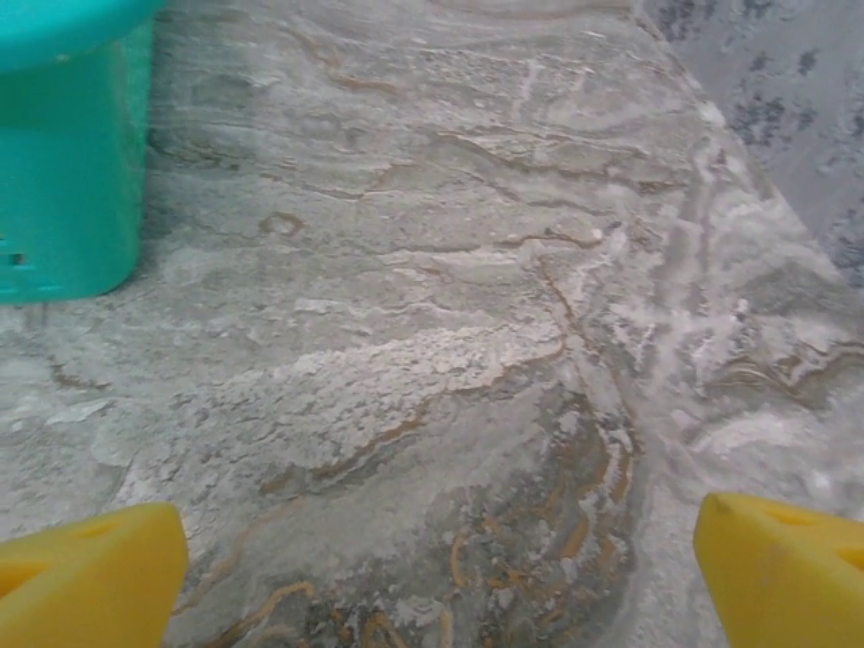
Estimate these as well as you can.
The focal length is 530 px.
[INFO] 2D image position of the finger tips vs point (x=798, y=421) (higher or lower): Lower
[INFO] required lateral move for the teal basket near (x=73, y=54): Left
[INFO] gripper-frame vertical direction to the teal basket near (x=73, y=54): Up
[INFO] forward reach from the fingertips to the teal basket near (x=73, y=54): 1 centimeter
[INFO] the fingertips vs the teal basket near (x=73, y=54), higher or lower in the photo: Lower
